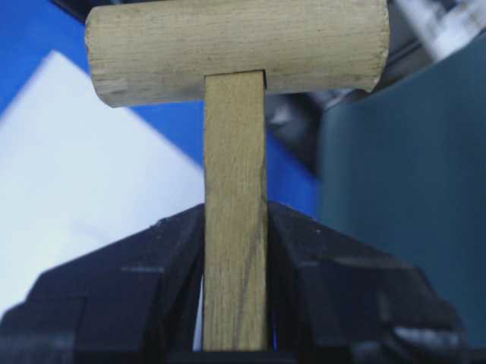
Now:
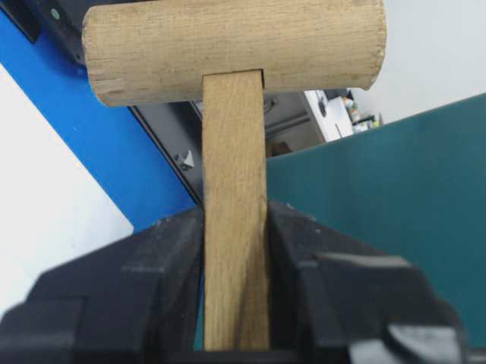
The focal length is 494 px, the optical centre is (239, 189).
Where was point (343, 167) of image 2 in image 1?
[450, 90]
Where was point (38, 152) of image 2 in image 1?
[123, 143]
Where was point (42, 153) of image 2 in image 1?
[128, 143]
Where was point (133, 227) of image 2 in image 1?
hidden
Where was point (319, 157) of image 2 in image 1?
[421, 85]
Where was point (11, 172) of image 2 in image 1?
[101, 167]
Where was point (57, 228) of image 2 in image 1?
[154, 212]
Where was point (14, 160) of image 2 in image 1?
[101, 155]
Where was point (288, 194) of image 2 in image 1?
[393, 133]
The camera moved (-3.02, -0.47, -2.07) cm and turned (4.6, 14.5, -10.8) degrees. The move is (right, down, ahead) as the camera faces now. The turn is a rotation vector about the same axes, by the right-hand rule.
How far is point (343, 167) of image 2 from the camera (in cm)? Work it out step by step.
Same point in image 1: (450, 90)
Lens distortion: small
Without the rotation = (450, 90) rotated by (-4.6, -14.5, 10.8) degrees = (323, 163)
Disparity in x = 323 - 343 = -20 px
Pixels from centre = 323 - 239 = 84 px
Depth = (focal length · move right - pixels from centre · move ahead) / disparity = (494 · (-3.02) - 84 · (-2.07)) / (-20) = (-1491.88 - (-173.88)) / (-20) = -1318 / (-20) = 65.9 cm
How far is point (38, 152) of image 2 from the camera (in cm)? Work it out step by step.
Same point in image 1: (123, 143)
Lens distortion: small
Without the rotation = (123, 143) rotated by (-4.6, -14.5, 10.8) degrees = (-10, 145)
Disparity in x = -10 - 38 = -48 px
Pixels from centre = -10 - 239 = -249 px
Depth = (focal length · move right - pixels from centre · move ahead) / disparity = (494 · (-3.02) - (-249) · (-2.07)) / (-48) = (-1491.88 - 515.43) / (-48) = -2007.31 / (-48) = 41.8 cm
